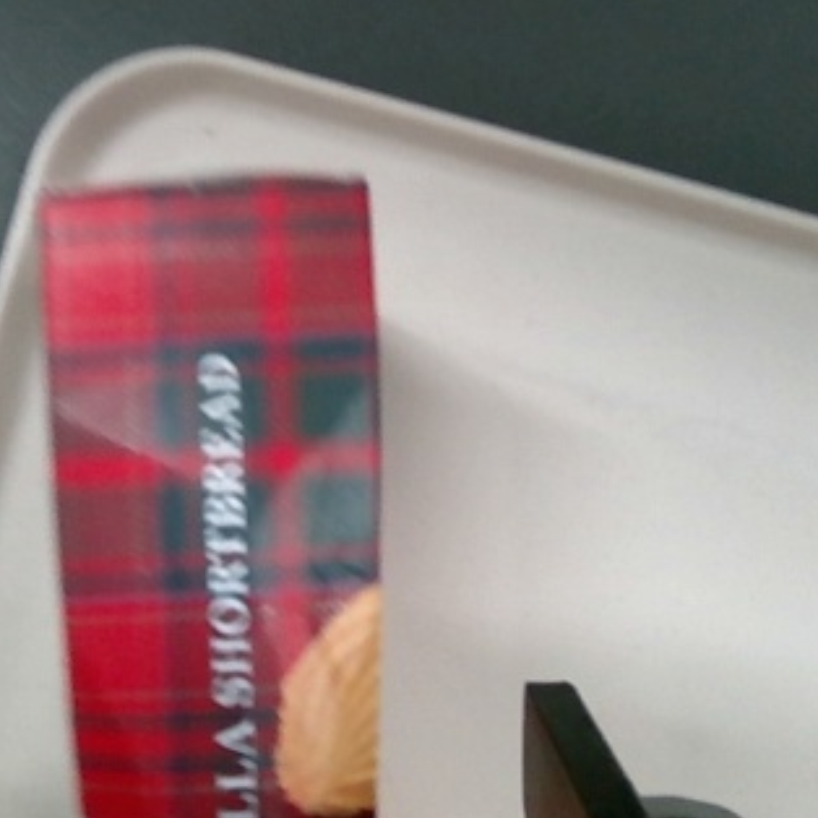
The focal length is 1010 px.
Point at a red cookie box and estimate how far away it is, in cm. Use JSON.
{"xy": [212, 590], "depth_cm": 11.8}
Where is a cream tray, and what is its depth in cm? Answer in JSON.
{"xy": [761, 509], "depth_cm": 22.5}
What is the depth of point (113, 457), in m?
0.118
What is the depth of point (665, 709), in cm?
22.2
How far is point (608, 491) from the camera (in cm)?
22.4
